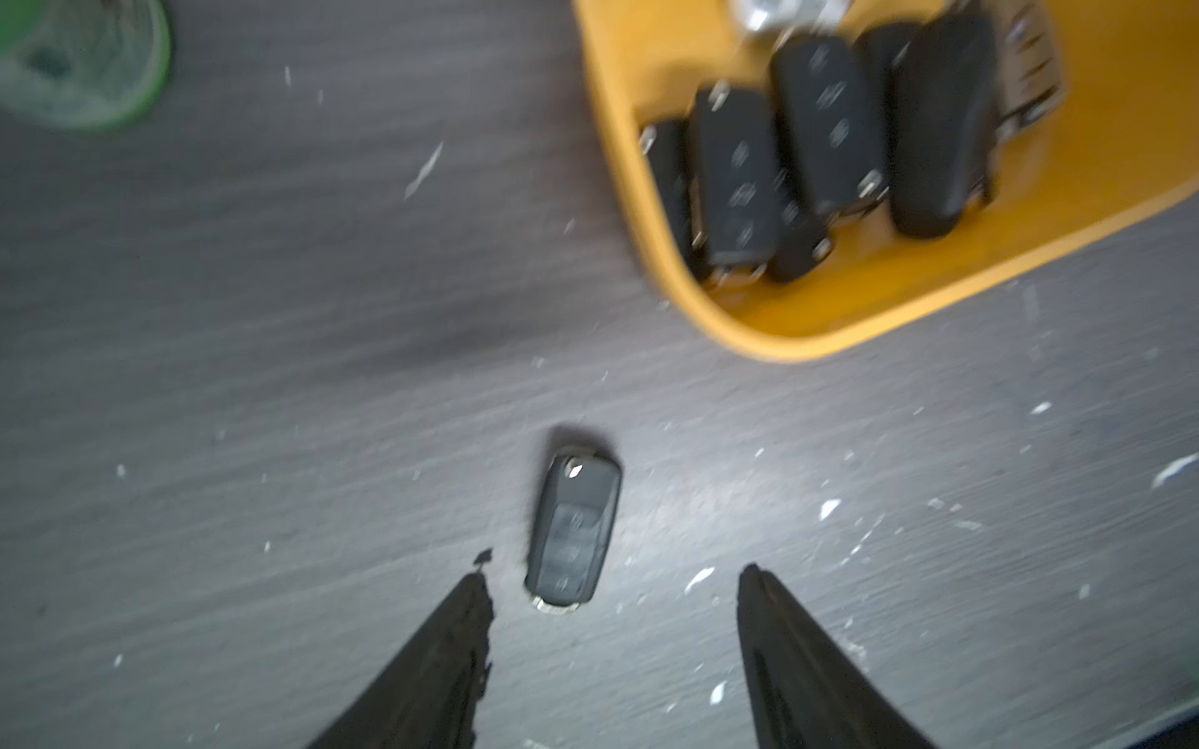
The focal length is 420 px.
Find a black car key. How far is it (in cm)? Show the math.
Location: (576, 510)
Opposite edges: (557, 612), (587, 450)
Span in pixels = √((587 - 557)² + (612 - 450)²) = 165 px
Actual span ≈ 6.8 cm
Distance from the camera = focal length × actual span / span in pixels = 420 × 6.8 / 165 = 17.3 cm
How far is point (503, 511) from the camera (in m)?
0.19
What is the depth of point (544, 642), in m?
0.19
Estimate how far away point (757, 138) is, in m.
0.15
